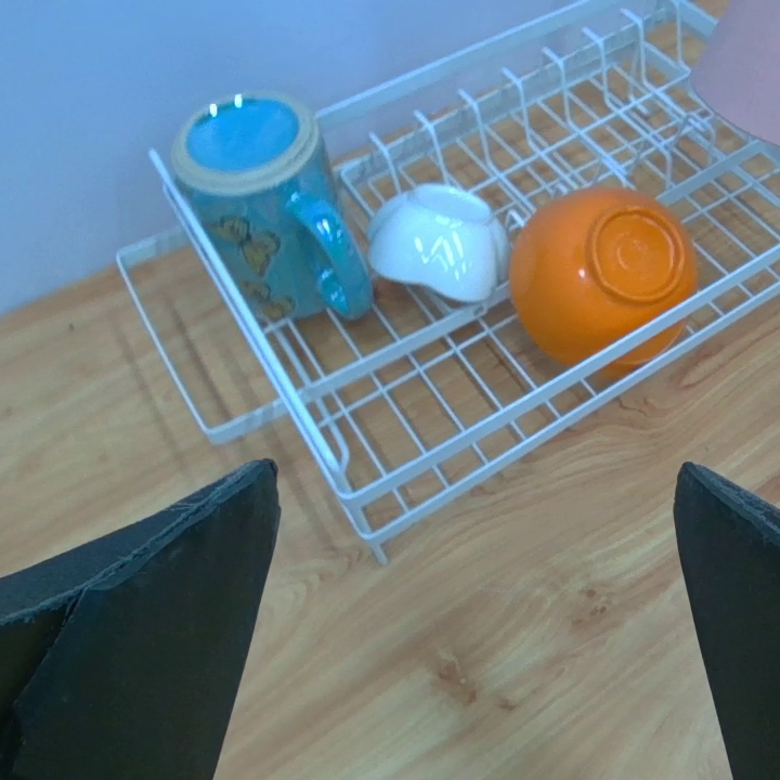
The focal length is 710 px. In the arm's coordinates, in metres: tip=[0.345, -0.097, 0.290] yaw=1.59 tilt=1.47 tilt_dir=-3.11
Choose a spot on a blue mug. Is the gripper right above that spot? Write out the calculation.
Blue mug: pixel (249, 164)
Going straight down, the gripper lands at: (525, 719)
Error right in the picture ≈ -0.136 m
Error up in the picture ≈ 0.249 m
Picture right, in the arm's axes = (cos(yaw), sin(yaw)) = (cos(1.59), sin(1.59)) = (-0.019, 1.000)
Picture up, in the arm's axes = (-sin(yaw), cos(yaw)) = (-1.000, -0.019)
Move = error right × picture right + error up × picture up = -0.136 × (-0.019, 1.000) + 0.249 × (-1.000, -0.019) = (-0.246, -0.141) m
Goal = tip + move = (0.345, -0.097) + (-0.246, -0.141) = (0.099, -0.238) m
Distance to move = √((-0.246)² + (-0.141)²) = 0.284 m
Lined up (within 0.02 m)? 0.284 ≥ 0.02, so no
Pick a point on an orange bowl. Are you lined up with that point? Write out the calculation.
Orange bowl: pixel (606, 269)
Going straight down, the gripper lands at: (525, 719)
Error right in the picture ≈ 0.055 m
Error up in the picture ≈ 0.207 m
Picture right, in the arm's axes = (cos(yaw), sin(yaw)) = (cos(1.59), sin(1.59)) = (-0.019, 1.000)
Picture up, in the arm's axes = (-sin(yaw), cos(yaw)) = (-1.000, -0.019)
Move = error right × picture right + error up × picture up = 0.055 × (-0.019, 1.000) + 0.207 × (-1.000, -0.019) = (-0.208, 0.051) m
Goal = tip + move = (0.345, -0.097) + (-0.208, 0.051) = (0.137, -0.046) m
Distance to move = √((-0.208)² + 0.051²) = 0.214 m
Lined up (within 0.02 m)? 0.214 ≥ 0.02, so no
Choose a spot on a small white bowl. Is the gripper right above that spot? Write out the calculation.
Small white bowl: pixel (438, 236)
Going straight down, the gripper lands at: (525, 719)
Error right in the picture ≈ -0.040 m
Error up in the picture ≈ 0.245 m
Picture right, in the arm's axes = (cos(yaw), sin(yaw)) = (cos(1.59), sin(1.59)) = (-0.019, 1.000)
Picture up, in the arm's axes = (-sin(yaw), cos(yaw)) = (-1.000, -0.019)
Move = error right × picture right + error up × picture up = -0.040 × (-0.019, 1.000) + 0.245 × (-1.000, -0.019) = (-0.244, -0.045) m
Goal = tip + move = (0.345, -0.097) + (-0.244, -0.045) = (0.101, -0.142) m
Distance to move = √((-0.244)² + (-0.045)²) = 0.248 m
Lined up (within 0.02 m)? 0.248 ≥ 0.02, so no
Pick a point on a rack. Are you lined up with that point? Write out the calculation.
Rack: pixel (423, 397)
Going straight down, the gripper lands at: (525, 719)
Error right in the picture ≈ -0.063 m
Error up in the picture ≈ 0.200 m
Picture right, in the arm's axes = (cos(yaw), sin(yaw)) = (cos(1.59), sin(1.59)) = (-0.019, 1.000)
Picture up, in the arm's axes = (-sin(yaw), cos(yaw)) = (-1.000, -0.019)
Move = error right × picture right + error up × picture up = -0.063 × (-0.019, 1.000) + 0.200 × (-1.000, -0.019) = (-0.199, -0.067) m
Goal = tip + move = (0.345, -0.097) + (-0.199, -0.067) = (0.146, -0.164) m
Distance to move = √((-0.199)² + (-0.067)²) = 0.210 m
Lined up (within 0.02 m)? 0.210 ≥ 0.02, so no
